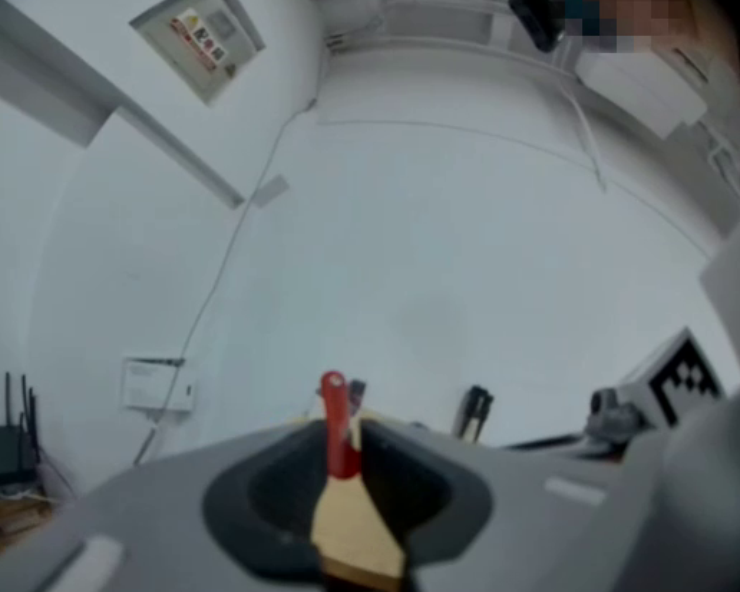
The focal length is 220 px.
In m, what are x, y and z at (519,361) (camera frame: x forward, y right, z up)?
(0.696, 0.547, -0.226)

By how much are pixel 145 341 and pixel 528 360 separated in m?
1.400

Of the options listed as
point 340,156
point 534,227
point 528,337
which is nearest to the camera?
point 528,337

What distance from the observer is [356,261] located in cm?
85.4

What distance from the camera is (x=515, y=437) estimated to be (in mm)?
630

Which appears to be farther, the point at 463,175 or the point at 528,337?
the point at 463,175

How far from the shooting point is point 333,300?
828mm

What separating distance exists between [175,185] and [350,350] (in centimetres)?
89.8

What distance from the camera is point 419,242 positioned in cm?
84.2

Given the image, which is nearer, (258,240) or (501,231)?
(501,231)

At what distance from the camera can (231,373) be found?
80.3 cm

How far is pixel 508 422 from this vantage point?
649mm

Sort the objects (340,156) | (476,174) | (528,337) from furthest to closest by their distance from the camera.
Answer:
(340,156)
(476,174)
(528,337)

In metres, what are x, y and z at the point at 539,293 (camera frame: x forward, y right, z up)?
(0.742, 0.656, 0.021)

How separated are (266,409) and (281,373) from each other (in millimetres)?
175

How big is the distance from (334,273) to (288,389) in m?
0.501

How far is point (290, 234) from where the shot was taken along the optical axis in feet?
3.029

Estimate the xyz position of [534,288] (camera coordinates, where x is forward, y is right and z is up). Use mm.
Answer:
(749, 632, 37)

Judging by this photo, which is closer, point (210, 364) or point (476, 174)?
point (210, 364)

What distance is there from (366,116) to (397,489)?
145.4 cm

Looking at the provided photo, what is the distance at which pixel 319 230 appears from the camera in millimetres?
909

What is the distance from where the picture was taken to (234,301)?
88.0 cm

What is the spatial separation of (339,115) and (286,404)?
1540mm
